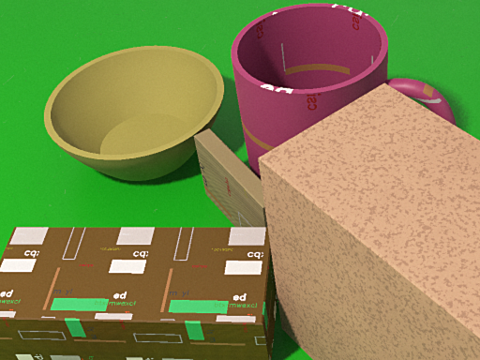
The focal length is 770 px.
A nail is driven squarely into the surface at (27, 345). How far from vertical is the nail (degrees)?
Around 90°

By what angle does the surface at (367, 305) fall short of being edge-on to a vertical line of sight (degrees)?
Around 0°

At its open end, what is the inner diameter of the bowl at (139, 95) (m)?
Around 0.11 meters

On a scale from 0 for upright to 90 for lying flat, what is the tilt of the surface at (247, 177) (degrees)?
Around 90°

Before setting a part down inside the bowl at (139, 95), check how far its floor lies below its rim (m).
Around 0.04 meters

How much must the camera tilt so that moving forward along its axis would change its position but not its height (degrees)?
Around 43°

